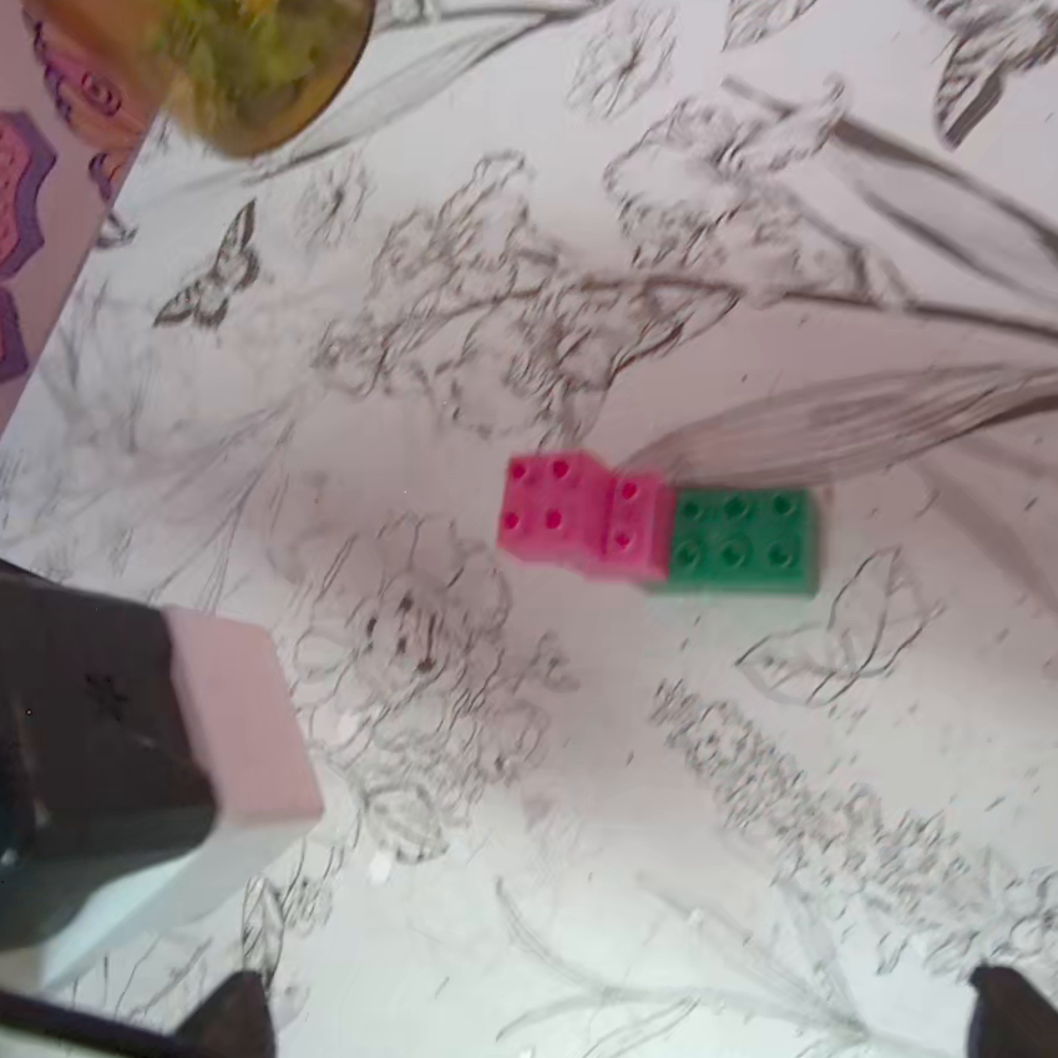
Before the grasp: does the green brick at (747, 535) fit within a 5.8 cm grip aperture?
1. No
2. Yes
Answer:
2
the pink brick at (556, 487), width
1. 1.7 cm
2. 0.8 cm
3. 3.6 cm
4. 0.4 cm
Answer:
3
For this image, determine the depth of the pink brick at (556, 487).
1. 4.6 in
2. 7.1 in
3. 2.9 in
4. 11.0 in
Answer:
4
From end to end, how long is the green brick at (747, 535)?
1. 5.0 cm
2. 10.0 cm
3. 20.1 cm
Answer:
1
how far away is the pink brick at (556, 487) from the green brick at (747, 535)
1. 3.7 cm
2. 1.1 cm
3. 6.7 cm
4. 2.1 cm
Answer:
3
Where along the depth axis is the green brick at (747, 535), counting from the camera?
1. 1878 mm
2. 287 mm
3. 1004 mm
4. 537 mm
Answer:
2
